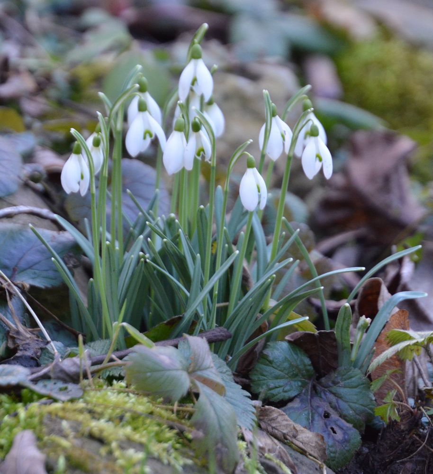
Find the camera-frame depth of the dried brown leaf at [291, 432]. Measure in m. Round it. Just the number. 0.38
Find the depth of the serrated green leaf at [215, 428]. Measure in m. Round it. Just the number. 0.33
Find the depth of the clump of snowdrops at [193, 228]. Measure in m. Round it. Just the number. 0.43
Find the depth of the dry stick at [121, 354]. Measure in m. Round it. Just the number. 0.37
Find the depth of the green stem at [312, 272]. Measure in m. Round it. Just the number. 0.42
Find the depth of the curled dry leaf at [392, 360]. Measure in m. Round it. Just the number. 0.41
